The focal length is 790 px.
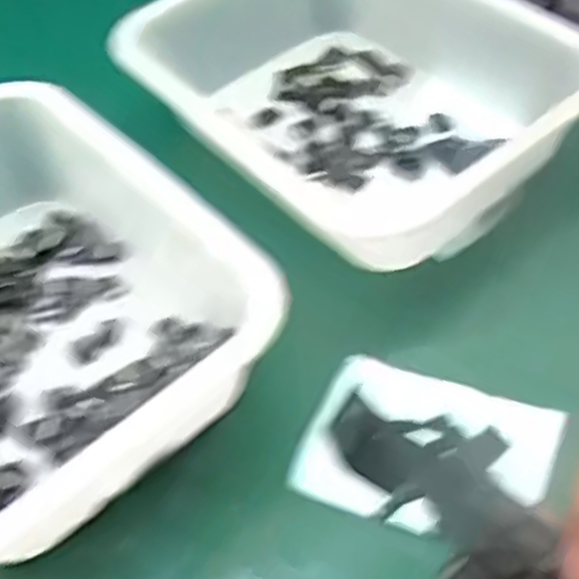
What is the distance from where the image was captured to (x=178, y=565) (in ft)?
1.069

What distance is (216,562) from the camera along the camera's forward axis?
0.323 m

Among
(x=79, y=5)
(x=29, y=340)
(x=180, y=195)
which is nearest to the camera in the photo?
(x=180, y=195)

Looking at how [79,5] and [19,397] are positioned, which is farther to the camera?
[79,5]

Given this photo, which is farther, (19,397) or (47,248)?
(47,248)

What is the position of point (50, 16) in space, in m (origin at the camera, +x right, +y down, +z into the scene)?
(-0.189, -0.218, 0.657)

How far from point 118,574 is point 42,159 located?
24.5cm

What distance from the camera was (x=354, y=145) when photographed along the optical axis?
0.472 metres

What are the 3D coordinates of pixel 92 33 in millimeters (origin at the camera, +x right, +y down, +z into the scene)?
(-157, -206, 659)

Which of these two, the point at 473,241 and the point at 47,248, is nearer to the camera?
the point at 473,241

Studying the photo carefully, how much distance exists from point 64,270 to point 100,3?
312 millimetres

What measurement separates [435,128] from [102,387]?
246 mm

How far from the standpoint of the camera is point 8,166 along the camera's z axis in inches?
18.47

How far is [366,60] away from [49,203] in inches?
8.72

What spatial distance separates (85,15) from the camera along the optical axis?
659mm

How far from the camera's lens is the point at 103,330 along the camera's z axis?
1.347 feet

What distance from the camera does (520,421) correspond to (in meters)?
0.347

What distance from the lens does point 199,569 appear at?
1.060 feet

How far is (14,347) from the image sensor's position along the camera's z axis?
16.19 inches

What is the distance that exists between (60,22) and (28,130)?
0.784 feet

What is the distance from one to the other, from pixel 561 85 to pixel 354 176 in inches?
4.92

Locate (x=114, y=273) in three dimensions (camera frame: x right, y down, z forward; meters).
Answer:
(-0.093, -0.009, 0.436)

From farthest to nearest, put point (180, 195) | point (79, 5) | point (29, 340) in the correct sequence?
point (79, 5), point (29, 340), point (180, 195)
